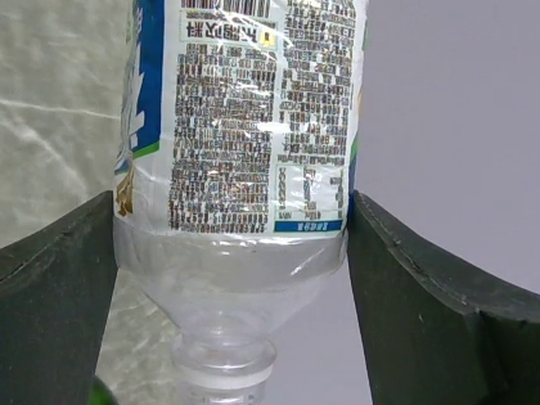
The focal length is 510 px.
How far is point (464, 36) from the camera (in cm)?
46.8
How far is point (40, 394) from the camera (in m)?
0.09
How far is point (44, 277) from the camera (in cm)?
9.2
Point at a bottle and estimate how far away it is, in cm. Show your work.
Location: (235, 166)
Endpoints: (122, 114), (357, 132)
Span in the image = √((357 - 122)² + (132 - 114)²) = 236 px
True span ≈ 6.2 cm
Distance from the camera = focal length × true span / span in the image = 510 × 6.2 / 236 = 13.4 cm
